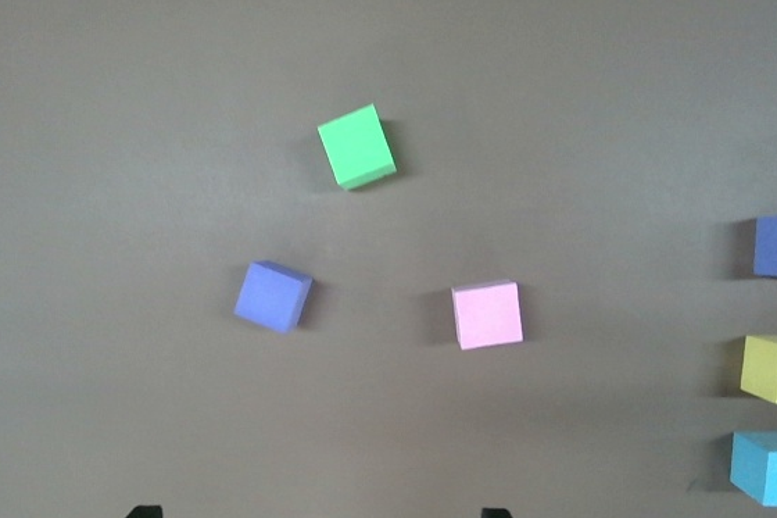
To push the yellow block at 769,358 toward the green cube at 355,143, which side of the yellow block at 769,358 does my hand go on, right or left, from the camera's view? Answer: right
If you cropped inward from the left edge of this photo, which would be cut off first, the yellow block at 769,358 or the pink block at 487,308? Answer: the pink block
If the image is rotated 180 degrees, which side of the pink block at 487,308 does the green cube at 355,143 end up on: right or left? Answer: right
